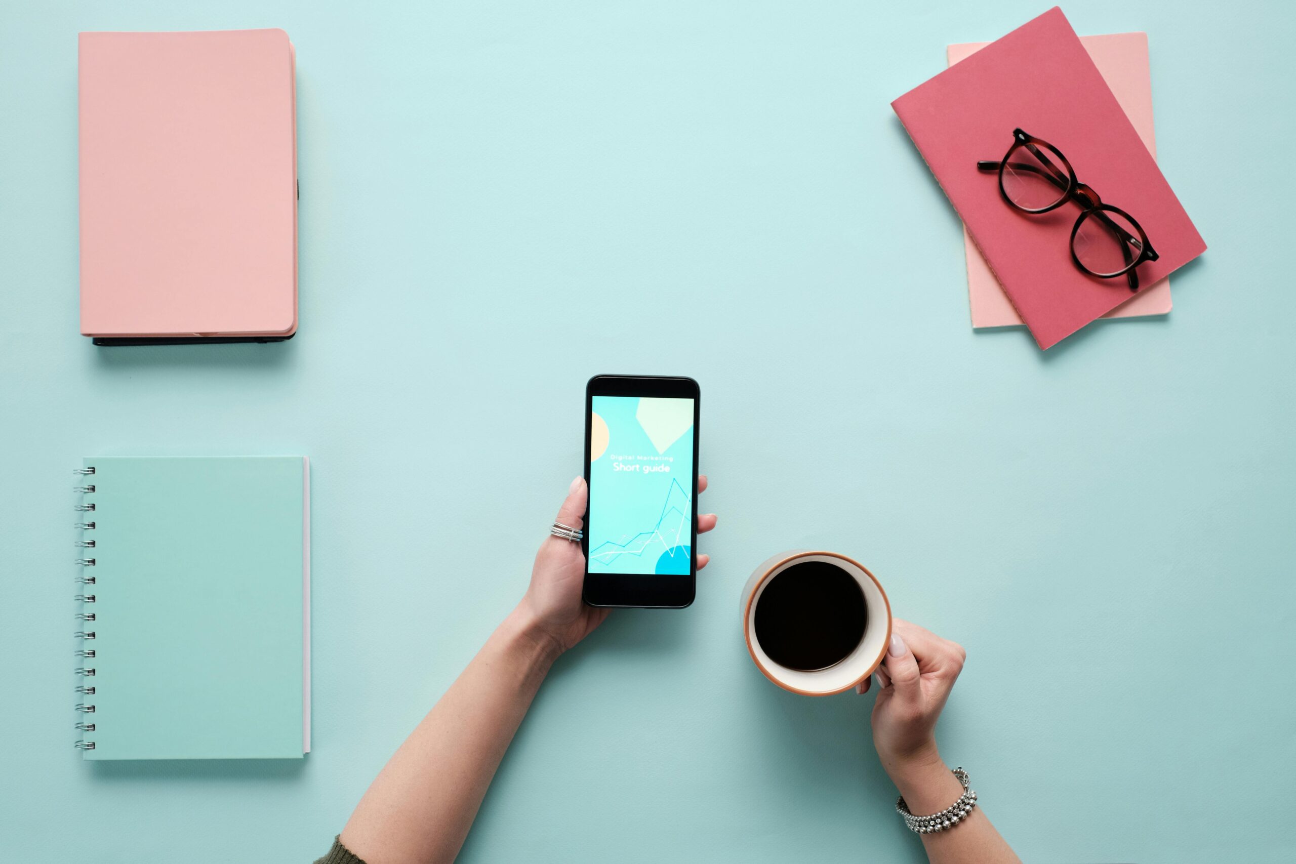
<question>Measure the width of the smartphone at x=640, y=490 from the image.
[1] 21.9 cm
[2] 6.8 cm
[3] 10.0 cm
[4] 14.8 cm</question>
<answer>[2]</answer>
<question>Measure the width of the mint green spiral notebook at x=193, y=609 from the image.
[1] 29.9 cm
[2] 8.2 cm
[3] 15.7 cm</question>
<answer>[3]</answer>
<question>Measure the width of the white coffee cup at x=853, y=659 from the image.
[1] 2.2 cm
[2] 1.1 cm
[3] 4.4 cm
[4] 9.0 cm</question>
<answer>[4]</answer>
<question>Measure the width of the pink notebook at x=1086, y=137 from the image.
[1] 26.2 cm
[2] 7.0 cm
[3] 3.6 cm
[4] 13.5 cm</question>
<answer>[4]</answer>
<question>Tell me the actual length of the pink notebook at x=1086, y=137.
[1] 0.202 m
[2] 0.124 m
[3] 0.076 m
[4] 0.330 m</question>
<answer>[1]</answer>
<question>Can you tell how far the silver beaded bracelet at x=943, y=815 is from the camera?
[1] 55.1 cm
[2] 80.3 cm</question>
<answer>[1]</answer>
